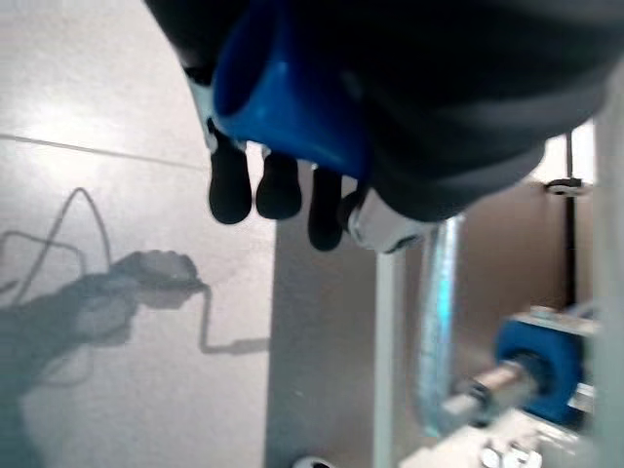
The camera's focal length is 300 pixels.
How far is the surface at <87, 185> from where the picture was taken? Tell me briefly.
I'd say 40.2 centimetres.
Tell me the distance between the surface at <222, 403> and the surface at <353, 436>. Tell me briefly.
approx 29.4 centimetres
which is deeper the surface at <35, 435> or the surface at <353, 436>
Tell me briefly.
The surface at <353, 436> is further.
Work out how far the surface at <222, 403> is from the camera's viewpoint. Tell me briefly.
Estimated at 47.6 centimetres.
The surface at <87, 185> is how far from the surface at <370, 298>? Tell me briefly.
About 53.2 centimetres.
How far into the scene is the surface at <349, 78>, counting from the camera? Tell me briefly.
Close to 7.5 centimetres.
